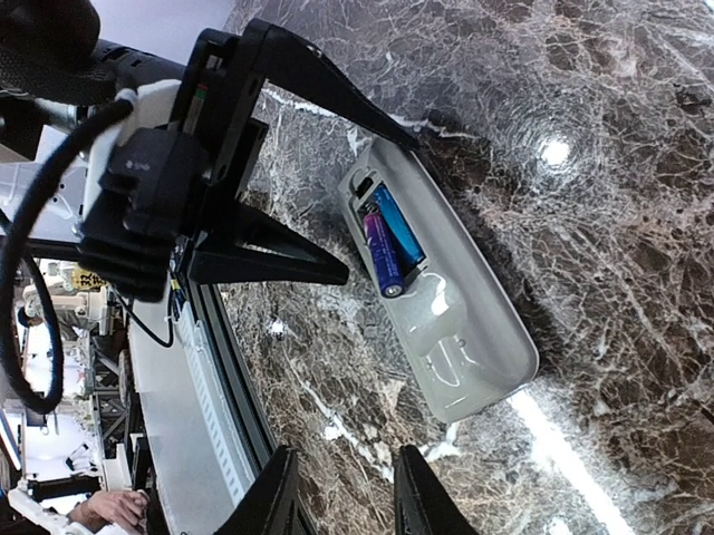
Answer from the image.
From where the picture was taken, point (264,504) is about 6.5 centimetres away.
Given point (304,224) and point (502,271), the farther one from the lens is point (304,224).
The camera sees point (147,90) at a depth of 13.1 centimetres.
